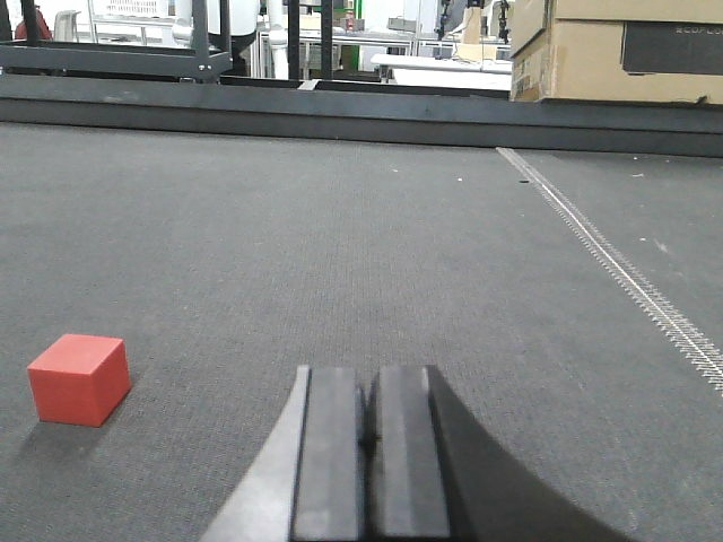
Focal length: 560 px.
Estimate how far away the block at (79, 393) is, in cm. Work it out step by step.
Physical size ≈ 5.1 cm
Endpoints: (79, 334), (79, 425)
Size in the image = 425 − 334 = 91 px
Depth = focal length × physical size / size in the image = 560 × 5.1 / 91 = 31.4 cm
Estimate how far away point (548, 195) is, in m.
0.731
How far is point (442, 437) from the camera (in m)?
0.091
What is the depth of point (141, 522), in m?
0.253
